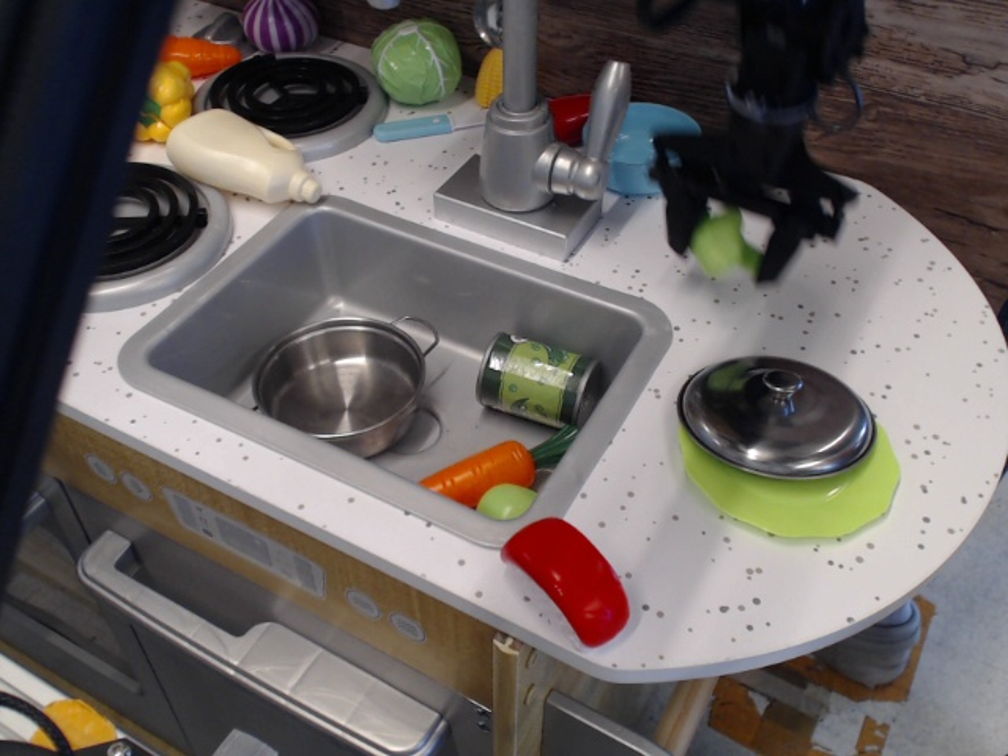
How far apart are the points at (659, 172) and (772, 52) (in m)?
0.099
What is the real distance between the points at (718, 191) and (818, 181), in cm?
4.9
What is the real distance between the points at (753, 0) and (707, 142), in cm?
7.8
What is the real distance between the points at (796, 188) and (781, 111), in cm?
4.8
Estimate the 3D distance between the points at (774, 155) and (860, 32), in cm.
6.2
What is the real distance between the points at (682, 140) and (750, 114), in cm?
5.5
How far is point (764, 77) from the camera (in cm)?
41.1
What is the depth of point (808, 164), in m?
0.459
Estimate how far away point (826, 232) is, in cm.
46.4
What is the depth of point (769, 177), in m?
0.449
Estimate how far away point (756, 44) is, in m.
0.403
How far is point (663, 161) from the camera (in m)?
0.486
